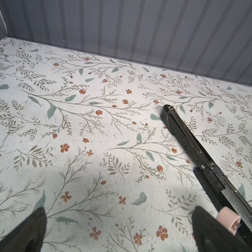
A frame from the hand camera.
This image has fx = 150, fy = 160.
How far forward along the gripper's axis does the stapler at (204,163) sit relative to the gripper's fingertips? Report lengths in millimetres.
about 143 mm
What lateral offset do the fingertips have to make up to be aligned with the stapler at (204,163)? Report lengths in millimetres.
152 mm right
